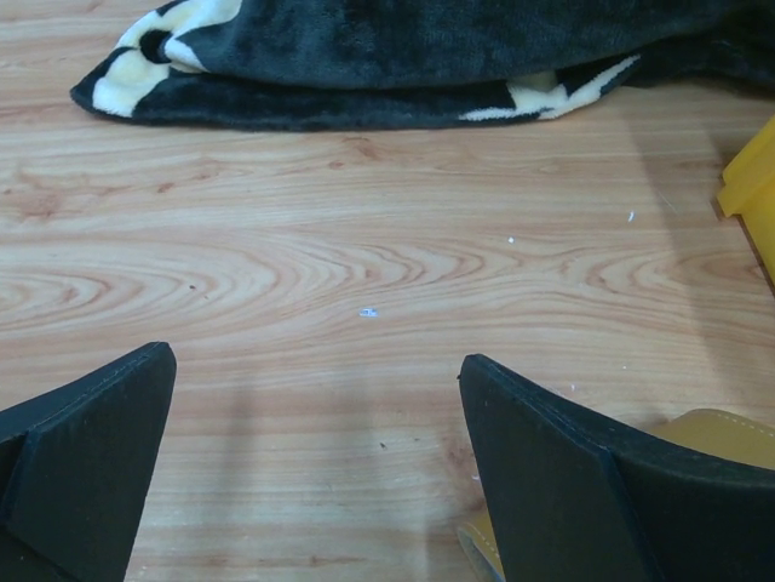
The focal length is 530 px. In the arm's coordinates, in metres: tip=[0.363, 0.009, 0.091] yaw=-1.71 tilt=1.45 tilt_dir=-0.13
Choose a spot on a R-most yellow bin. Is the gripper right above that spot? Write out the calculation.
R-most yellow bin: at (768, 194)
Going straight down, the gripper lands at: (324, 445)
Error right in the picture ≈ 0.204 m
Error up in the picture ≈ 0.106 m
Picture right, in the arm's axes = (cos(yaw), sin(yaw)) = (cos(-1.71), sin(-1.71)) = (-0.139, -0.990)
Picture up, in the arm's axes = (-sin(yaw), cos(yaw)) = (0.990, -0.139)
Move = error right * picture right + error up * picture up = 0.204 * (-0.139, -0.990) + 0.106 * (0.990, -0.139) = (0.077, -0.217) m
Goal = tip + move = (0.363, 0.009) + (0.077, -0.217) = (0.440, -0.208) m
Distance to move = sqrt(0.077^2 + (-0.217)^2) = 0.230 m
Lined up (within 0.02 m)? 0.230 >= 0.02, so no
